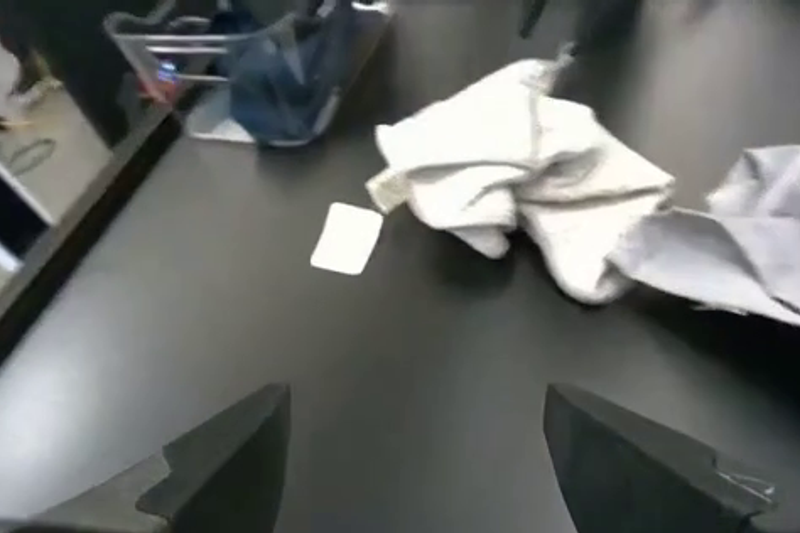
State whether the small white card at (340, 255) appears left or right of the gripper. Left.
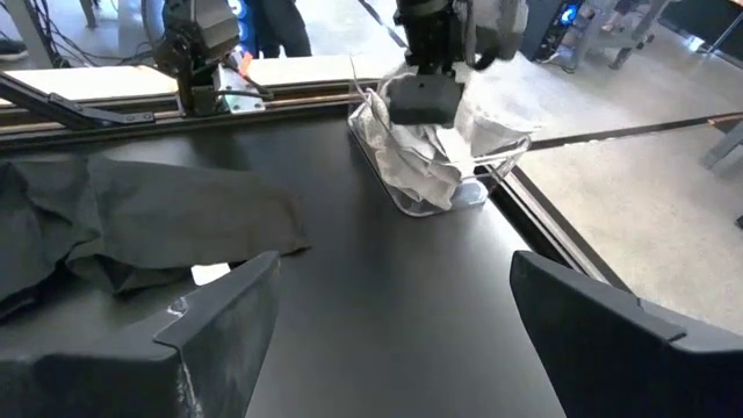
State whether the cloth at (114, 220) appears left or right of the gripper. Left.
